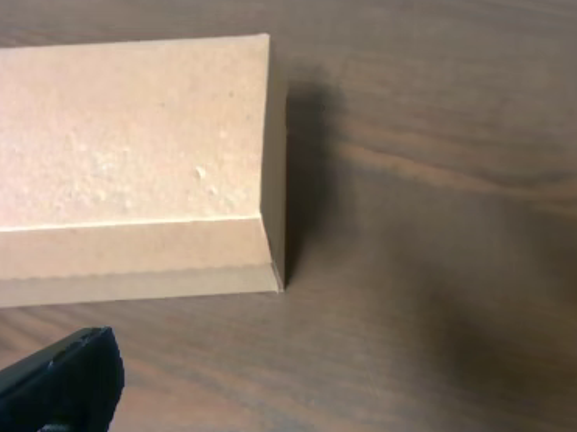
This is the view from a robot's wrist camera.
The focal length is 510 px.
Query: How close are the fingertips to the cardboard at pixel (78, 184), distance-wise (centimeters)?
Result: 21.1
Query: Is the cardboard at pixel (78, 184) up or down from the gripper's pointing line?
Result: down
